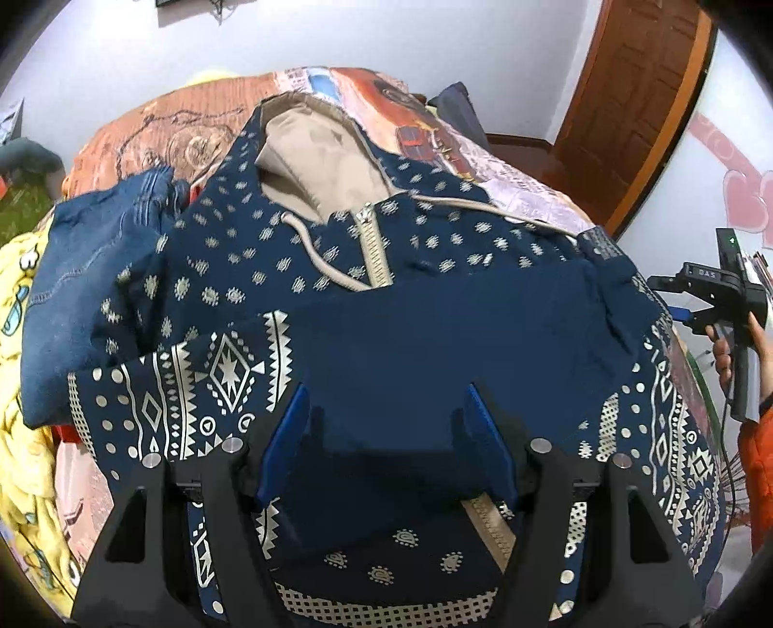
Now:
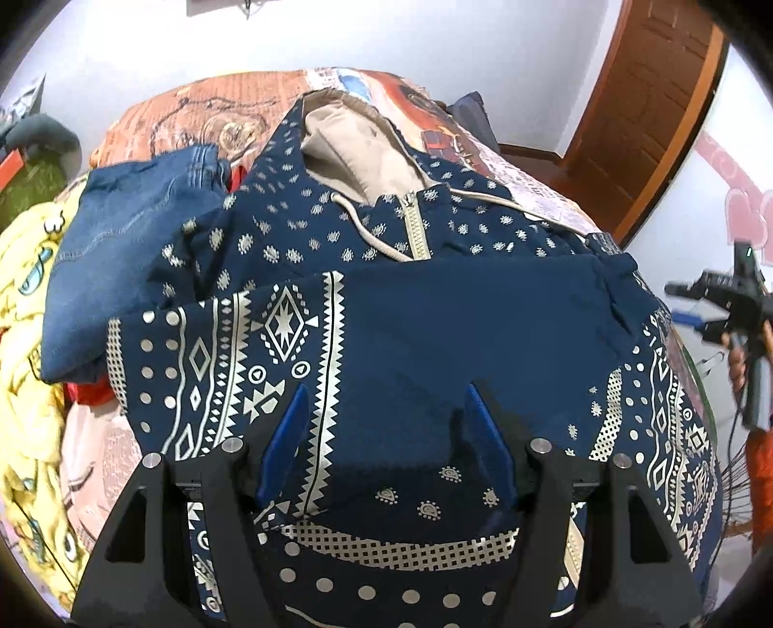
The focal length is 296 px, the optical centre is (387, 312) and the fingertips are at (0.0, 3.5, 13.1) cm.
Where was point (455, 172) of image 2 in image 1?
[425, 174]
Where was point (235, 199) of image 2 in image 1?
[166, 241]
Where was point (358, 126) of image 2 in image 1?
[311, 133]
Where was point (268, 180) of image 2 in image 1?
[215, 206]
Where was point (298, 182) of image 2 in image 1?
[250, 202]
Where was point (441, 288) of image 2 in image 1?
[398, 319]
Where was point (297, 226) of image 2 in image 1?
[242, 258]
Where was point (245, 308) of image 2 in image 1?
[185, 361]
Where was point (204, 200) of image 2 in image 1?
[145, 240]
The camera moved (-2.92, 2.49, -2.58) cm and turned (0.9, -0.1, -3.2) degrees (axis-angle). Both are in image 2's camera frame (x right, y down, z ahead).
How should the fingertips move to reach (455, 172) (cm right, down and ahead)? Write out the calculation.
In image 1: (425, 174)
Lens distortion: too large to triangulate
Estimated depth ≈ 28.6 cm
Right of the camera ≈ 7.3 cm
Down from the camera ≈ -14.9 cm
Offset = (right, down, depth) - fingertips = (7.3, -14.9, 28.6) - (0.0, 3.5, 13.1) = (7.3, -18.4, 15.5) cm
Between the fingers? no
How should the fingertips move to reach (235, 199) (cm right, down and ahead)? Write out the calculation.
In image 1: (166, 241)
Lens distortion: too large to triangulate
Estimated depth ≈ 16.2 cm
Right of the camera ≈ -9.8 cm
Down from the camera ≈ -7.2 cm
Offset = (right, down, depth) - fingertips = (-9.8, -7.2, 16.2) - (0.0, 3.5, 13.1) = (-9.8, -10.7, 3.1) cm
Between the fingers? no
